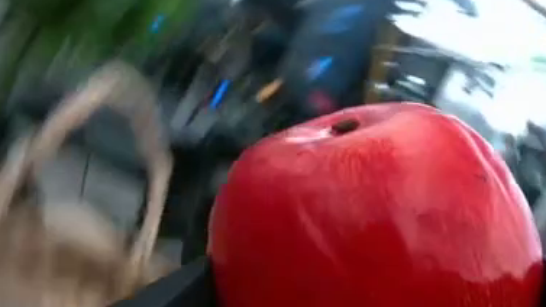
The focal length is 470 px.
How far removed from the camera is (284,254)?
86 millimetres

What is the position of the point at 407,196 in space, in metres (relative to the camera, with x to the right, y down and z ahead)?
(0.024, 0.008, 0.082)

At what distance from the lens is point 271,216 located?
0.088 m

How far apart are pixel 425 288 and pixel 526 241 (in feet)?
0.084

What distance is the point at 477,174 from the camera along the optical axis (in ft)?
0.281

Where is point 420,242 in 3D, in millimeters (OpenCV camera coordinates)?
(26, 16, 80)

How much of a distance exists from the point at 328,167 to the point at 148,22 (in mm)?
395

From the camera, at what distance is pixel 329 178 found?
8.6 cm

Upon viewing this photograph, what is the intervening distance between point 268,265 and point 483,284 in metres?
0.040

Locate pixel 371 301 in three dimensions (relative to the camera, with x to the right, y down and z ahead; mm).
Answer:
(17, 26, 80)

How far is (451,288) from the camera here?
0.258ft

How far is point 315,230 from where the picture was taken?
0.084m

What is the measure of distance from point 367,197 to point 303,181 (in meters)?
0.012

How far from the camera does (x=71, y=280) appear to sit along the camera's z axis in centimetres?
38.6

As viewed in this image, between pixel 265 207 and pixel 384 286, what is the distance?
27 mm

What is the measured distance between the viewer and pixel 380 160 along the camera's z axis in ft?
0.280

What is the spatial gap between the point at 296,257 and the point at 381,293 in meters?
0.017

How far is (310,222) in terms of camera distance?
8.4 cm
